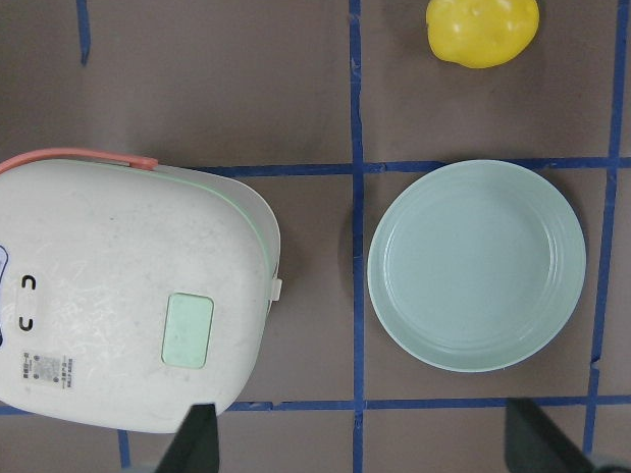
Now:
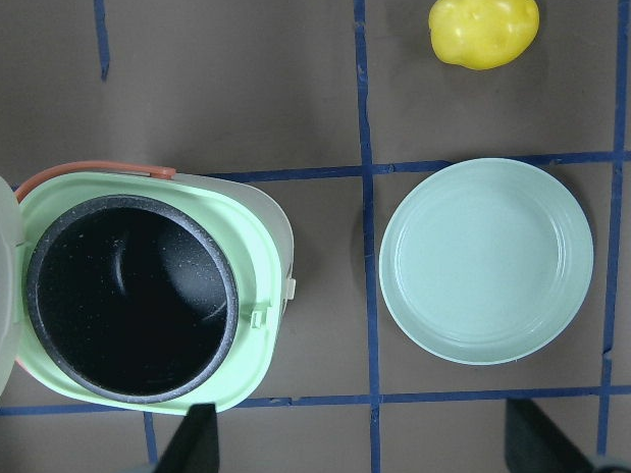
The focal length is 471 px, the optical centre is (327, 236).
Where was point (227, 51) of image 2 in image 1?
[216, 39]
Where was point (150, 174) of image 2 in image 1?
[130, 164]
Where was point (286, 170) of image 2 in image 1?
[274, 166]
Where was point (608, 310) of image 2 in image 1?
[597, 318]
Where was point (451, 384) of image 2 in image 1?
[437, 391]
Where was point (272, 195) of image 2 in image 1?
[259, 191]
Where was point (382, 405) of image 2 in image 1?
[366, 411]
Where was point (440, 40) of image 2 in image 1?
[438, 35]
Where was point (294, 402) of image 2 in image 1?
[274, 406]
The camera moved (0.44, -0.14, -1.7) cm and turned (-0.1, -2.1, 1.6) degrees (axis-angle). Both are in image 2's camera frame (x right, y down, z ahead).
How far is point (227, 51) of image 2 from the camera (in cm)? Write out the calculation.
In image 1: (216, 39)
Lens distortion: small
Corrected for the turn = (216, 39) rotated by (0.1, 2.1, -1.6) degrees = (229, 43)
Parallax in y = 43 - 51 = -8 px, too small to triangulate
Depth by eye ≈ 44.5 cm
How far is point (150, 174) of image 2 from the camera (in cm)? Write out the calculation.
In image 1: (130, 164)
Lens distortion: small
Corrected for the turn = (130, 164) rotated by (0.1, 2.1, -1.6) degrees = (148, 169)
Parallax in y = 169 - 174 = -5 px, too small to triangulate
Depth by eye ≈ 31.6 cm
